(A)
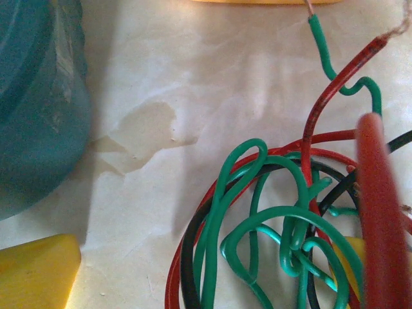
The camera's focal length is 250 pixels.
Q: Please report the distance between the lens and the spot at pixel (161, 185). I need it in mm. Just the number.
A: 108
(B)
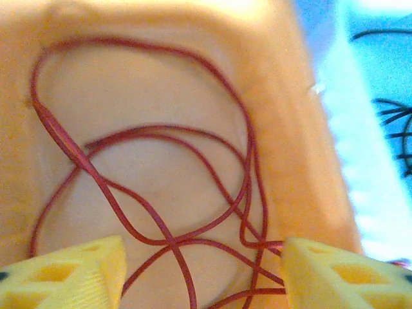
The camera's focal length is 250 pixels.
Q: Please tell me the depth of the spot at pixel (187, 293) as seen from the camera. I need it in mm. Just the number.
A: 151
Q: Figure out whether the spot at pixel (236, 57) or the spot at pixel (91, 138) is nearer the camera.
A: spot at pixel (91, 138)
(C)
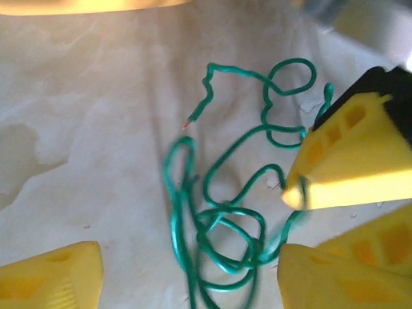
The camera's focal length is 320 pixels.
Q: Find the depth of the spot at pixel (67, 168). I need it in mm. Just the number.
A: 132
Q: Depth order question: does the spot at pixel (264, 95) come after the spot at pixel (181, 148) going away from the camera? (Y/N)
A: Y.
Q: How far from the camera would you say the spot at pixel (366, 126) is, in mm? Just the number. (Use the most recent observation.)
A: 119
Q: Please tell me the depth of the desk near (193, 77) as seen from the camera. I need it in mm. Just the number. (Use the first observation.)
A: 124
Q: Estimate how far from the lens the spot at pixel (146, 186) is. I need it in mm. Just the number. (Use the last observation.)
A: 145
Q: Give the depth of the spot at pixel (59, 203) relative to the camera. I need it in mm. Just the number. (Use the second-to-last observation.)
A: 143
